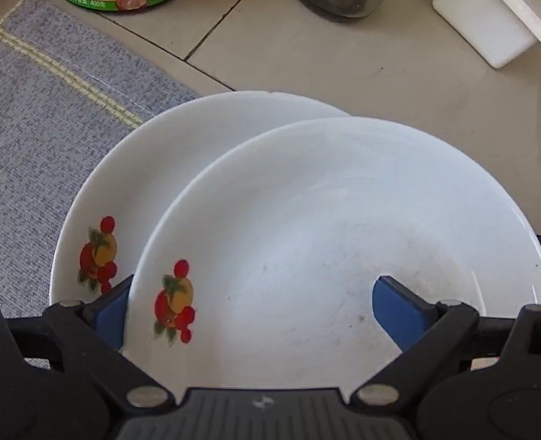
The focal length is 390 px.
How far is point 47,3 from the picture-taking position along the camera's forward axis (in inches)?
7.14

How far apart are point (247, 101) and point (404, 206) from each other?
3.28 inches

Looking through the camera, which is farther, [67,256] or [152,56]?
[152,56]

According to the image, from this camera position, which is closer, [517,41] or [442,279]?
[442,279]

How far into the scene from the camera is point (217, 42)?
21.4cm

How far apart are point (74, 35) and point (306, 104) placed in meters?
0.138

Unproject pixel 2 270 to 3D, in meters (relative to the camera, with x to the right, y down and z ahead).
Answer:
(-0.122, 0.026, 0.149)

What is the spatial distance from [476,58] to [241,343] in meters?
0.308

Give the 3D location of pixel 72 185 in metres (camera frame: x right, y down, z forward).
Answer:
(-0.093, -0.015, 0.168)

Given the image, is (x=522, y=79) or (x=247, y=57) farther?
(x=522, y=79)

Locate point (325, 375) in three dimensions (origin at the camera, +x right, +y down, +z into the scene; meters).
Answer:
(0.023, 0.067, 0.157)

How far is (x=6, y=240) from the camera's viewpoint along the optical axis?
0.152 meters

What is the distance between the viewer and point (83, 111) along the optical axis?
177mm

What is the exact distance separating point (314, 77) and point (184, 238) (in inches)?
5.61

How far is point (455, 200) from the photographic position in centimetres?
16.2

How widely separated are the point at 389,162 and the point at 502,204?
5.7 cm

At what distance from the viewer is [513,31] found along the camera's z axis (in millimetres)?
250

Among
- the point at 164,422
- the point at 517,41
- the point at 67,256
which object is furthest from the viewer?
the point at 517,41

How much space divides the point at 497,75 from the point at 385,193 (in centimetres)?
23.6

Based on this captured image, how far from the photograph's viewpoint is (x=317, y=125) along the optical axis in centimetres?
15.1

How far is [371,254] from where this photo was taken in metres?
0.172

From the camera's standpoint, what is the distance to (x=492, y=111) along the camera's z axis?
28.0 cm

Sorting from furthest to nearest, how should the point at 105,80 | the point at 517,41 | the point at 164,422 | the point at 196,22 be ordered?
the point at 517,41 > the point at 196,22 > the point at 105,80 > the point at 164,422
